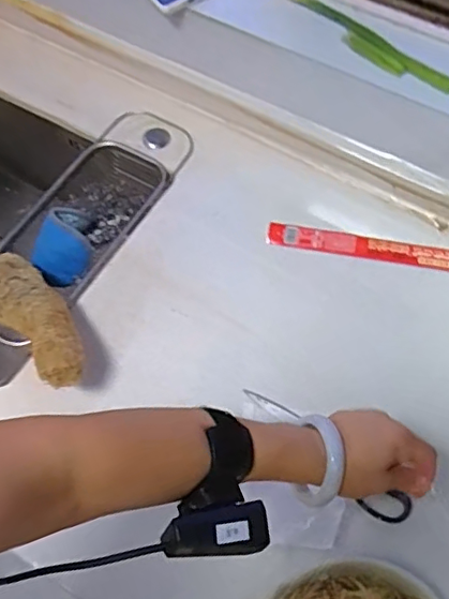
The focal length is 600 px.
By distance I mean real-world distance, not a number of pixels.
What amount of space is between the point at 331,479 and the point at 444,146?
1.383ft

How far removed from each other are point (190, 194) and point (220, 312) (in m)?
0.168

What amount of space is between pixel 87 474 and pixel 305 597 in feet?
0.944

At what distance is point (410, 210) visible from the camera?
753 millimetres

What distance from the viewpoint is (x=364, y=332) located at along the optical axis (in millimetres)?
702

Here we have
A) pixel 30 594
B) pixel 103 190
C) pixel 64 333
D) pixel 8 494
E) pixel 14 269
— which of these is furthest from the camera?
pixel 30 594

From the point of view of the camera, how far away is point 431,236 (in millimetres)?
732

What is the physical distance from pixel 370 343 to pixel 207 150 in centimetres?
32.7

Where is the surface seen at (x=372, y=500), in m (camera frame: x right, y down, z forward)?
(0.147, 0.201, 0.594)

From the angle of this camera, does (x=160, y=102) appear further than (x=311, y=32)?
Yes

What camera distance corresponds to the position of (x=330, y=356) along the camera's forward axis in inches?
27.39

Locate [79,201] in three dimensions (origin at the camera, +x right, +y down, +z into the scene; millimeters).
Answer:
(-185, -125, 777)

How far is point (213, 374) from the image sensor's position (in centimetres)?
67.2

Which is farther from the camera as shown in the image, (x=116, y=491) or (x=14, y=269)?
(x=14, y=269)

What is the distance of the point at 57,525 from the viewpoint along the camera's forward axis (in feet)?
1.170

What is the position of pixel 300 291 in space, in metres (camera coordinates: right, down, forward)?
(0.090, -0.009, 0.712)

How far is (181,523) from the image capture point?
1.297 ft

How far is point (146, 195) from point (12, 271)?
0.692 feet

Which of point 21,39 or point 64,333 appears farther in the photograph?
point 21,39

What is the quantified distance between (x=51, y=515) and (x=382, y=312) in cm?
47.1

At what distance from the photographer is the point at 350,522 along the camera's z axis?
615 mm

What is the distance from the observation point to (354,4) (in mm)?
722

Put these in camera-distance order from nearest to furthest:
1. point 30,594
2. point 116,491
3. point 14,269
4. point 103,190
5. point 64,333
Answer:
point 116,491 < point 64,333 < point 14,269 < point 103,190 < point 30,594
